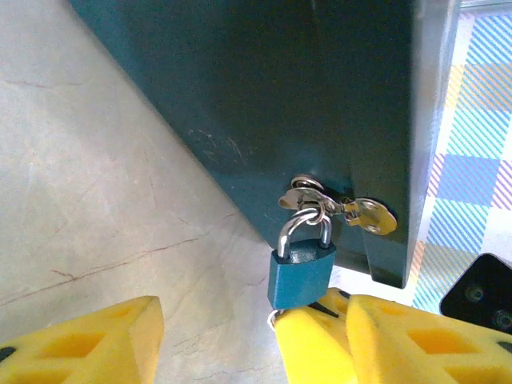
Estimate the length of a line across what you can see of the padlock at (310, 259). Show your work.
Actual span: about 2.4 cm
Edges: (271, 256), (334, 262)
Span in the image = sqrt((334 - 271)^2 + (262 - 256)^2) = 63 px
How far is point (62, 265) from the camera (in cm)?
8.7
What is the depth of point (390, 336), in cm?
6.6
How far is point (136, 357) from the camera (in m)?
0.073
